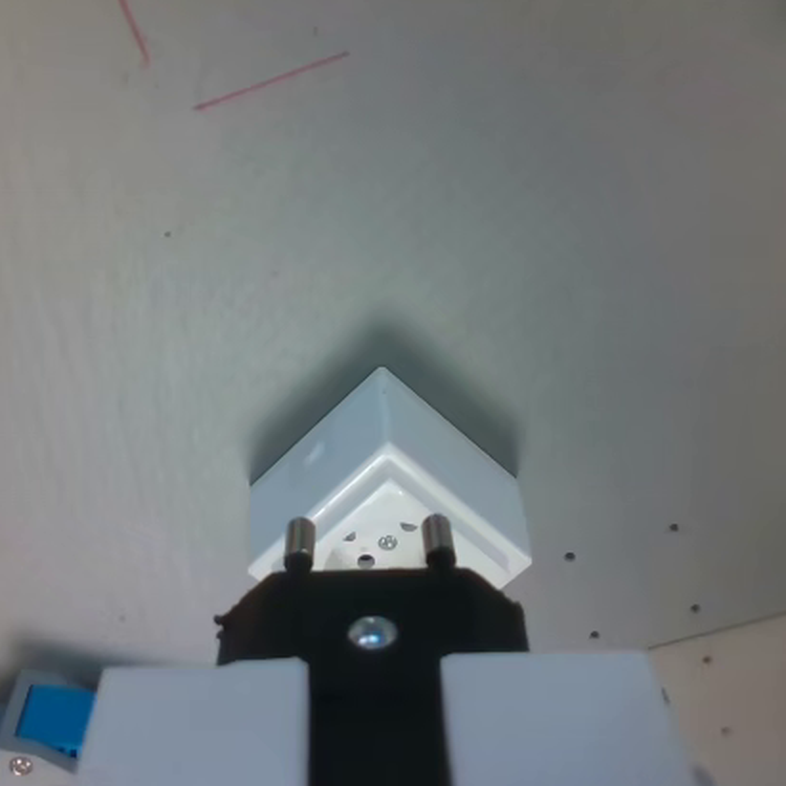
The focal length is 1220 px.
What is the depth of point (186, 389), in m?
0.370
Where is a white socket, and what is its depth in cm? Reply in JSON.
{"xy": [391, 467], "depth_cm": 33.1}
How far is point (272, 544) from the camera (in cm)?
34.6
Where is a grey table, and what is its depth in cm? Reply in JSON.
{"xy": [496, 192], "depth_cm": 33.7}
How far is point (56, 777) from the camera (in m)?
0.398
